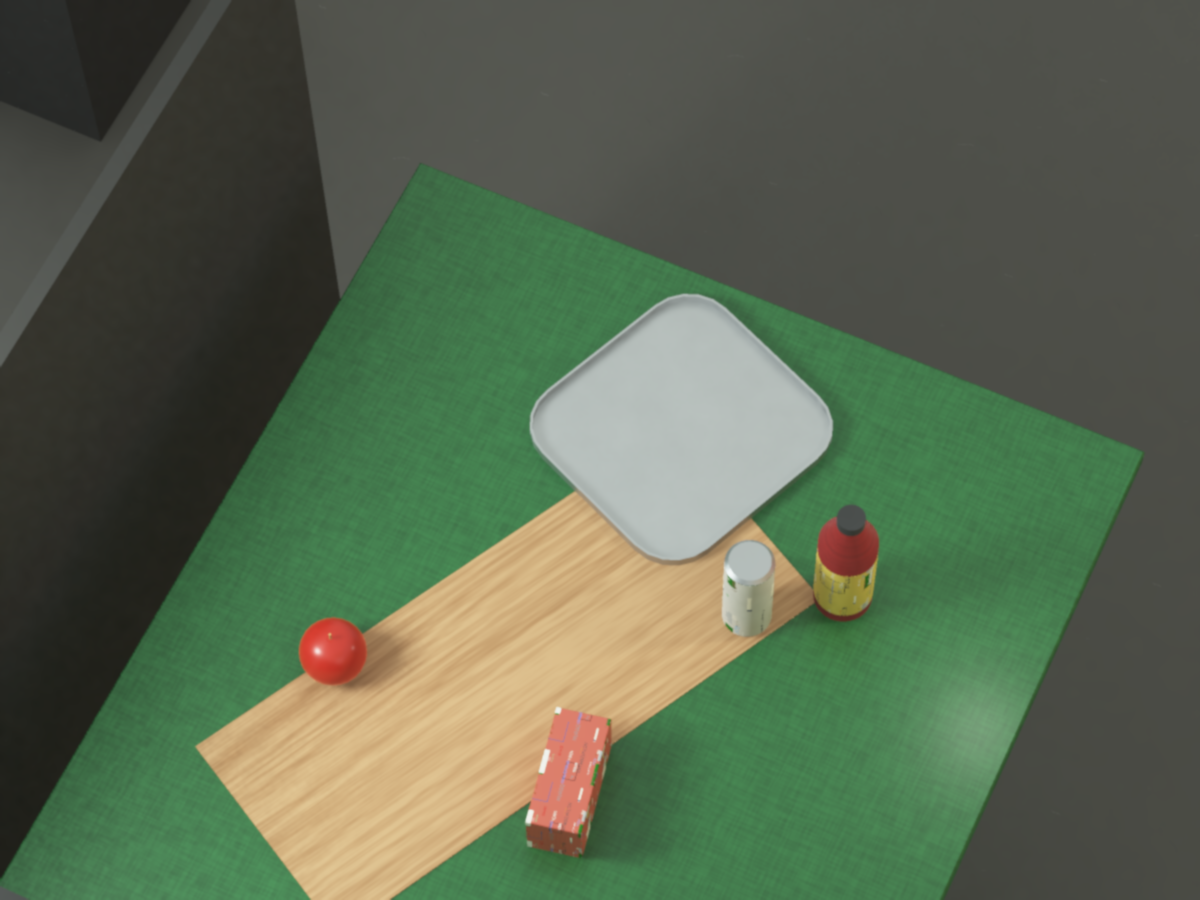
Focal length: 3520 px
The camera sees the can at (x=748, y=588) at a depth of 12.0 ft.
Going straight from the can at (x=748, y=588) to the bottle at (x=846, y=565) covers 0.3 ft.
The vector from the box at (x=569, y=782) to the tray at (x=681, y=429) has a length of 1.5 ft.
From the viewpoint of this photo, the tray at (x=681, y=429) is 12.7 ft away.
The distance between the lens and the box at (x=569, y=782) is 11.8 ft.
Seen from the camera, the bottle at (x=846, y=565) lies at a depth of 12.0 ft.
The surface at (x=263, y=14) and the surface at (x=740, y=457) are 2.3 ft apart.
